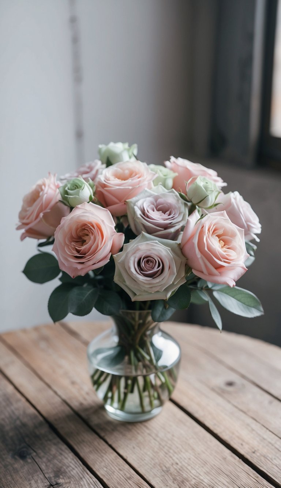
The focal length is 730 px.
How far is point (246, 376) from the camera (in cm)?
114.9
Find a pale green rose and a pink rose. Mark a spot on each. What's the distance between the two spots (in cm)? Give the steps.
Pale green rose: at (150, 268), depth ≈ 85.5 cm
Pink rose: at (86, 240), depth ≈ 87.7 cm
Difference in the image plane ≈ 8.4 cm
Depth difference = 87.7 − 85.5 = 2.2 cm
Distance = √(difference in the image plane² + depth difference²) = √(8.4² + 2.2²) = 8.7 cm
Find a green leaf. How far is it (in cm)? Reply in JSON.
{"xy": [239, 301], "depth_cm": 96.4}
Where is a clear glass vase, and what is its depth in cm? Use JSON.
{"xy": [134, 366], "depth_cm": 100.1}
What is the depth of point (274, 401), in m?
1.080
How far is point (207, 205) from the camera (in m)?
0.906
